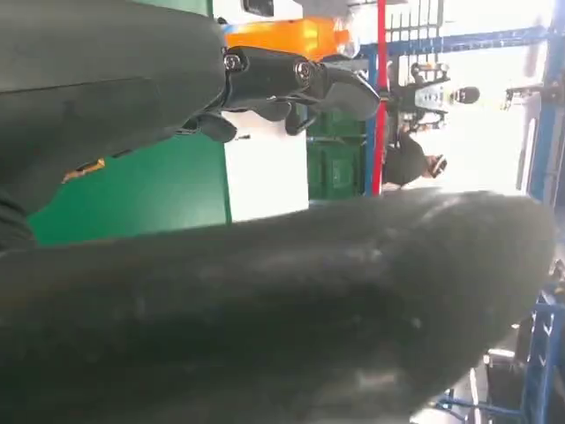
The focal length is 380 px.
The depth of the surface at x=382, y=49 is 210.9 cm.
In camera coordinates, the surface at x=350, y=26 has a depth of 58.5 cm.
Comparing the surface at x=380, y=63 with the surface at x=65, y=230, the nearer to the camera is the surface at x=65, y=230.
